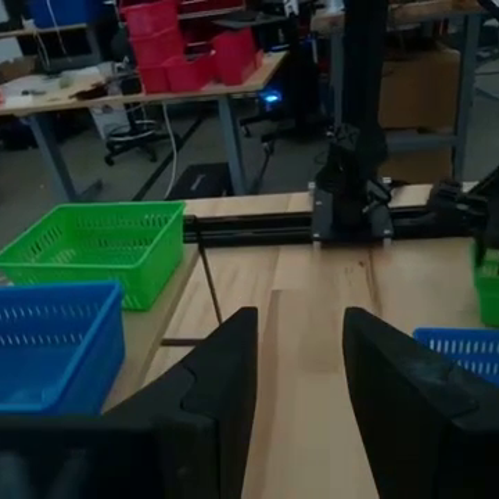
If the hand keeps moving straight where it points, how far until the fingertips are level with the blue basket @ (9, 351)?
8.3 inches.
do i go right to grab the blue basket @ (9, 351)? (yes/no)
No.
